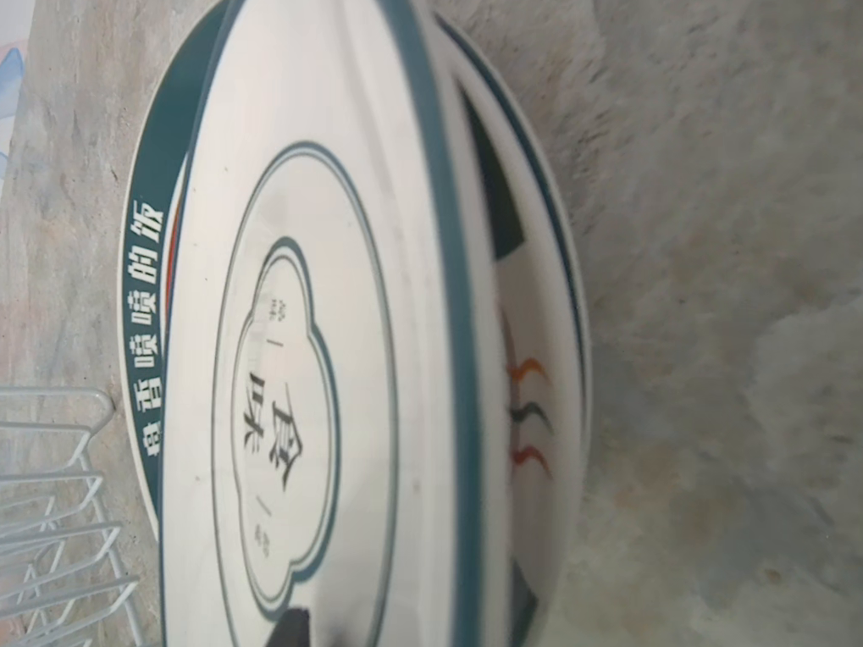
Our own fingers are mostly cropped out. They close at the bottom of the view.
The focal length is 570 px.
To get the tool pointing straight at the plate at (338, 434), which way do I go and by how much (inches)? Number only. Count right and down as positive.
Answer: -0.1, -0.8
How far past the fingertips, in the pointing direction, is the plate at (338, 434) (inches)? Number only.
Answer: 1.0
